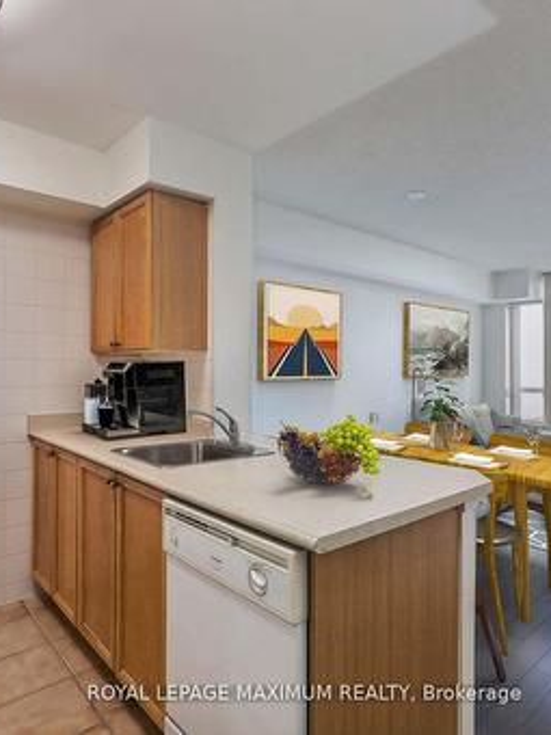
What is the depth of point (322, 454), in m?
1.45
